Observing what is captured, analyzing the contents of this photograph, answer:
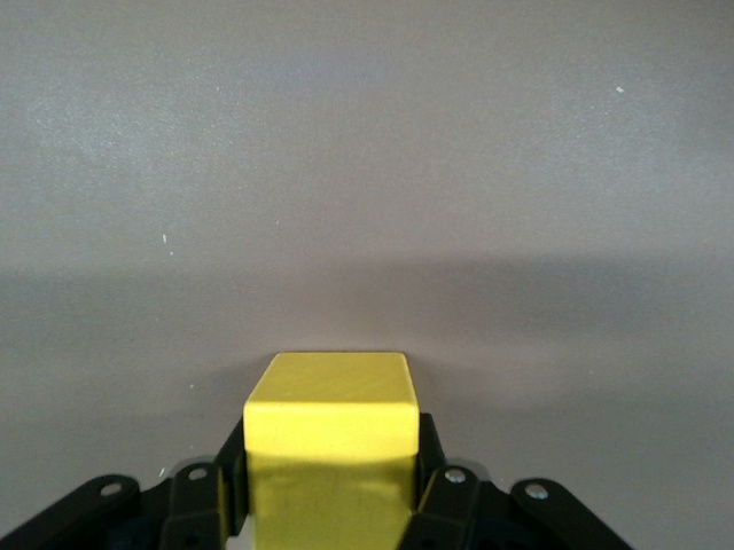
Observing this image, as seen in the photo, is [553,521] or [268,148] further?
[268,148]

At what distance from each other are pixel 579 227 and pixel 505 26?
0.077m

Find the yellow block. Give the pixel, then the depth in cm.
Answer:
(332, 441), 12.5 cm

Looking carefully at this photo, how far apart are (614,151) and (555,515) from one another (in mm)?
127

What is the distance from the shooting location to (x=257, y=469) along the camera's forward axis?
0.126 metres

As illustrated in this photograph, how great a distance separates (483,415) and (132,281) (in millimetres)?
144

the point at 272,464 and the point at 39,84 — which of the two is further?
the point at 39,84

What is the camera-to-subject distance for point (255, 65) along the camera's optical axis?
0.155 meters

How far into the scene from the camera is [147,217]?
0.161 metres

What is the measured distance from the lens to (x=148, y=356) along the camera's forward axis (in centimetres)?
16.9

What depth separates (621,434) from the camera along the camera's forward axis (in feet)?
0.582

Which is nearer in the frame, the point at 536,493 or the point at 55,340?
the point at 536,493

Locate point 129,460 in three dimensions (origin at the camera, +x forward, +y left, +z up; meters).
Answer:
(0.175, 0.096, -0.073)

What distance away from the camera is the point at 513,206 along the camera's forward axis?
0.537 ft

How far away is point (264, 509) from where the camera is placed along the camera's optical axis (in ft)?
0.417

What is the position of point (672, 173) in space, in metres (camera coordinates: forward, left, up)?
(0.163, -0.112, 0.038)

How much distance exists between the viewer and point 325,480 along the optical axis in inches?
4.98

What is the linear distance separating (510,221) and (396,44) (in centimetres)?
7.6
